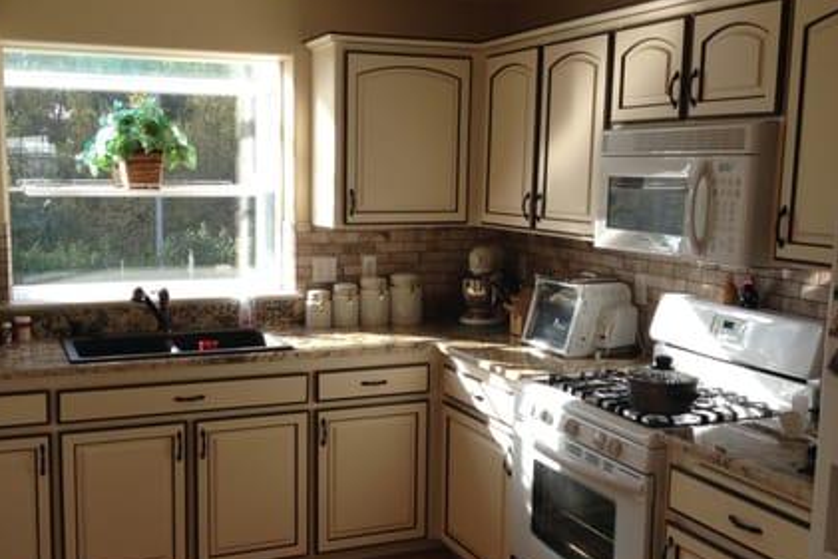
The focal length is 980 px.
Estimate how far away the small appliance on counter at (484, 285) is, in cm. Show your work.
Endpoints: (483, 244), (481, 326)
Physical size: about 36.3 cm
Apparent size = sqrt((483 - 481)^2 + (326 - 244)^2) = 82 px
Distance from the camera = focal length * physical size / apparent size = 980 * 36.3 / 82 = 433.8 cm
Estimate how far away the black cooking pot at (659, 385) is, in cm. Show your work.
Endpoints: (628, 385), (698, 385)
Physical size: about 19.8 cm
Apparent size = 698 - 628 = 70 px
Distance from the camera = focal length * physical size / apparent size = 980 * 19.8 / 70 = 277.2 cm
